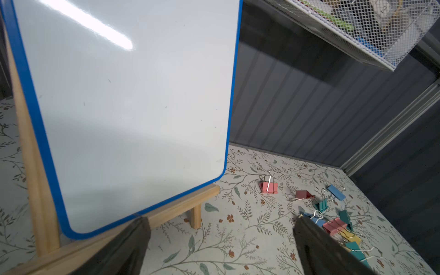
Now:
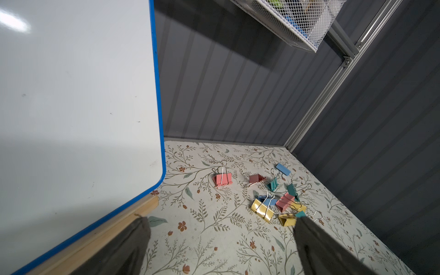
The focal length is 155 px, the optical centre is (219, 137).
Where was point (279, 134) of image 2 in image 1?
[335, 154]
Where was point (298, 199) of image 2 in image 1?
[351, 229]
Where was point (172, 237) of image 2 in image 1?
[222, 224]
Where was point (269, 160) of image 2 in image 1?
[320, 179]
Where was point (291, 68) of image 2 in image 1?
[359, 84]
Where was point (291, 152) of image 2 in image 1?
[350, 176]
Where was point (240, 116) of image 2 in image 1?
[293, 129]
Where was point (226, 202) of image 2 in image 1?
[270, 209]
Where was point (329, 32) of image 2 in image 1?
[418, 46]
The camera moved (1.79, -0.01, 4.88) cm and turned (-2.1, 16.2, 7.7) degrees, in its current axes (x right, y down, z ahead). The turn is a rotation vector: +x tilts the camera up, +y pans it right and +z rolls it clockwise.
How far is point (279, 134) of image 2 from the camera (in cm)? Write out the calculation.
In image 1: (335, 154)
Lens distortion: small
Without the rotation = (335, 154) rotated by (2.1, -16.2, -7.7) degrees = (278, 135)
Shift in x = 278 − 279 = -1 px, too small to triangulate
Depth by eye ≈ 75.9 cm
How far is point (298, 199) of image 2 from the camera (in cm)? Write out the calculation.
In image 1: (351, 229)
Lens distortion: small, but non-square pixels can throw off triangulation
Depth by eye ≈ 46.4 cm
